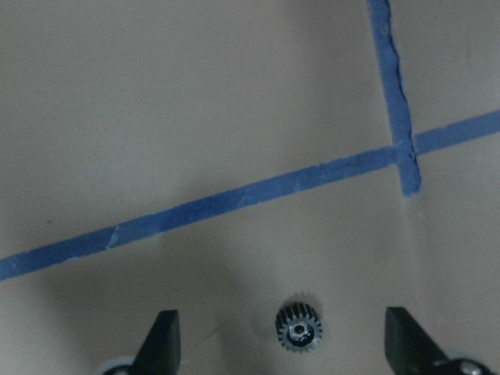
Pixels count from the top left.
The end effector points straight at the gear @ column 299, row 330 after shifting 1.1cm to the right and 1.4cm down.
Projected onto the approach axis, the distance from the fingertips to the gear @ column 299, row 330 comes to 1.6cm.
